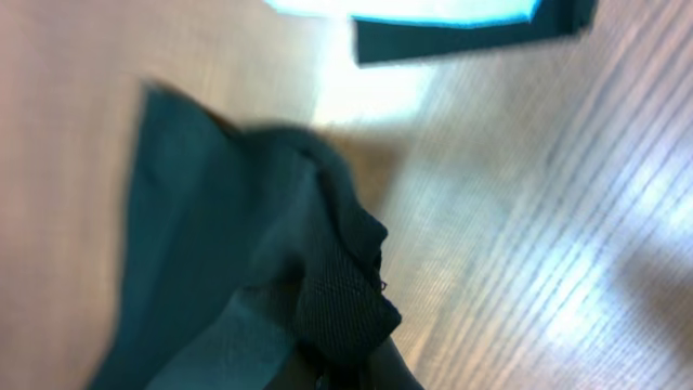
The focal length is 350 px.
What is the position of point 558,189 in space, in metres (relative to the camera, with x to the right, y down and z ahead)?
(0.151, -0.003, 0.245)

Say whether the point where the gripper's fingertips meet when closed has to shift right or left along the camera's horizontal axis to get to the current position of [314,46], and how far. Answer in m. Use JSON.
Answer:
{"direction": "left", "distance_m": 0.022}

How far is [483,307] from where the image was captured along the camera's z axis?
285mm

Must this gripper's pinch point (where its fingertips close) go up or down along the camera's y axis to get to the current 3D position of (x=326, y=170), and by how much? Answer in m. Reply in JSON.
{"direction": "up", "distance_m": 0.053}

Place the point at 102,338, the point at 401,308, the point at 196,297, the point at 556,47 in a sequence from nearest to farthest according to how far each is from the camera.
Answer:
the point at 556,47 < the point at 401,308 < the point at 196,297 < the point at 102,338

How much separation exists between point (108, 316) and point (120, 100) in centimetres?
26.9

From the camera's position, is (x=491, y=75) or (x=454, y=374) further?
(x=454, y=374)

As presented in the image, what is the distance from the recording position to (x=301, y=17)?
26.3 cm

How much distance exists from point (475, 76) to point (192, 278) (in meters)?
0.319

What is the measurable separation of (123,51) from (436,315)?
36.4 centimetres

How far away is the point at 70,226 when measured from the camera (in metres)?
0.401

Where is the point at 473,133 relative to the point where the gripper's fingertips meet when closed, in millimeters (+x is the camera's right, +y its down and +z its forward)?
(94, -78, 157)

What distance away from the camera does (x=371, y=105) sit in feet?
0.875

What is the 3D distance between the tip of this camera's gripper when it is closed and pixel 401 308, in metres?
0.228

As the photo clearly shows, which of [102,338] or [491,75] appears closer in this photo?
[491,75]

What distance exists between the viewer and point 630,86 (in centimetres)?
21.7

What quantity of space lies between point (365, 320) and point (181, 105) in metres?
0.300

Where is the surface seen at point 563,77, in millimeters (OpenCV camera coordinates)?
(143, -75, 226)

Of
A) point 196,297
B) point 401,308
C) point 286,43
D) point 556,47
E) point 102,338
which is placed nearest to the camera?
point 556,47

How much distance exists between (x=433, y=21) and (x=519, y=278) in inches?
7.90

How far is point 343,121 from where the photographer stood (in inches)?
10.87

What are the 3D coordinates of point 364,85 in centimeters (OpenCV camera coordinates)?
(1.6, -8.1, 26.4)

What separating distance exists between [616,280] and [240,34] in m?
0.339

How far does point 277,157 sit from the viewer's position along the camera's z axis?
28.8 cm

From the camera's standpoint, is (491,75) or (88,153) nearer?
(491,75)

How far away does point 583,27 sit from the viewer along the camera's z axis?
208 mm

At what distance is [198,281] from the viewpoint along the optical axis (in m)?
0.353
